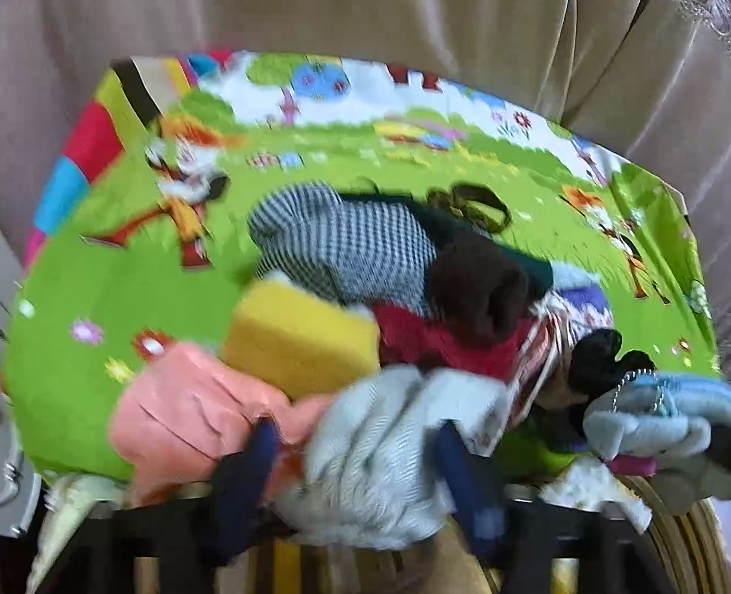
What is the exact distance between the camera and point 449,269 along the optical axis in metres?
0.17

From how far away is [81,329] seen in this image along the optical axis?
164 millimetres

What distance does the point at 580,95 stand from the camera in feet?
1.71

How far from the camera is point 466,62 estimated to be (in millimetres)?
504

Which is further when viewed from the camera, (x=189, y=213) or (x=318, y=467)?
(x=189, y=213)

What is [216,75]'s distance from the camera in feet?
1.44

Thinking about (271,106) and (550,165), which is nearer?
(271,106)

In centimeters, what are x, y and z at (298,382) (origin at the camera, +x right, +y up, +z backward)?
(-3.0, -3.7, -14.6)

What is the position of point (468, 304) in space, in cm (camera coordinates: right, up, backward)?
(4.8, -0.3, -15.6)

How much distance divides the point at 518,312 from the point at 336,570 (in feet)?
0.47

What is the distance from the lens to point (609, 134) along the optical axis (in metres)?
0.56

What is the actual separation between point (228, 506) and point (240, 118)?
511mm

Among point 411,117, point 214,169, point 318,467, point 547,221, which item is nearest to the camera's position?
point 318,467

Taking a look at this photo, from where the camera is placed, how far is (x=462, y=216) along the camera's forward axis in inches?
13.11

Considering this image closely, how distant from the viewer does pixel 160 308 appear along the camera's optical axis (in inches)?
8.39

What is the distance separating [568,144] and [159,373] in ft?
2.63

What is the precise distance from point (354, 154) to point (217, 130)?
7.59 inches

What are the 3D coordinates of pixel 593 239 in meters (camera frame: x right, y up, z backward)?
(0.325, 0.091, -0.406)

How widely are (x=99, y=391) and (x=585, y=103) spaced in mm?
874

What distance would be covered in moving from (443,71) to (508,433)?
60.9 cm

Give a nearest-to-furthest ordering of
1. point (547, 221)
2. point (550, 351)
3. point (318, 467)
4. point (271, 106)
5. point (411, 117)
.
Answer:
point (318, 467)
point (550, 351)
point (547, 221)
point (271, 106)
point (411, 117)

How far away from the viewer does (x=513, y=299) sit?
0.15m

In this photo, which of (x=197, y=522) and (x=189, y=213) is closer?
(x=197, y=522)
